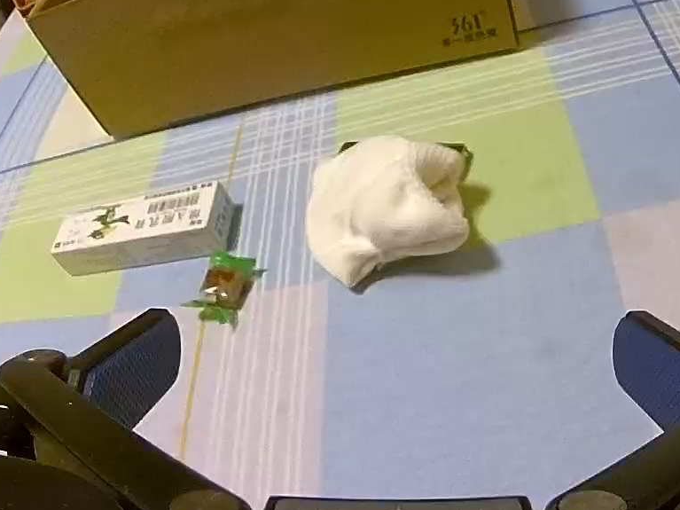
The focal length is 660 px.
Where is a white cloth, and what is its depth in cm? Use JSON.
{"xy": [386, 201], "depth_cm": 31.0}
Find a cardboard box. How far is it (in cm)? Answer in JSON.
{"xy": [184, 9], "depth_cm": 41.5}
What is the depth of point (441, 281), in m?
0.33
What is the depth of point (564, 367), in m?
0.28
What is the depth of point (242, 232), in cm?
39.5
